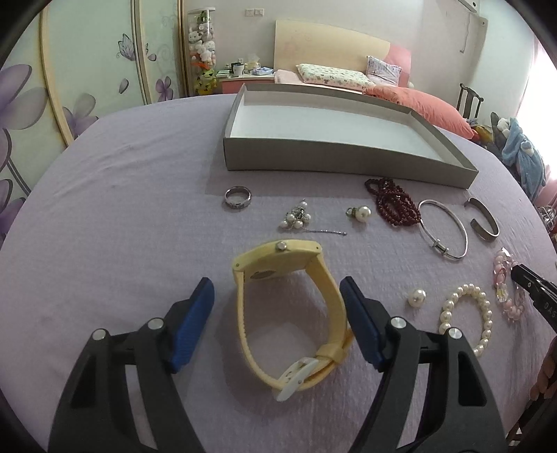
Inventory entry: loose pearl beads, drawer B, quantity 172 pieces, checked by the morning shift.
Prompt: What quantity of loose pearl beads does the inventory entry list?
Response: The entry lists 172 pieces.

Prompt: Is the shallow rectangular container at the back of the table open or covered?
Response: It is open at the top.

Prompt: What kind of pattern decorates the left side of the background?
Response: It is decorated with large purple flowers and butterflies.

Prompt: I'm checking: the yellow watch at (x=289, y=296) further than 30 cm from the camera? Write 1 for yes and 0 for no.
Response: 0

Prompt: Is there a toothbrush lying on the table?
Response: No, there isn't.

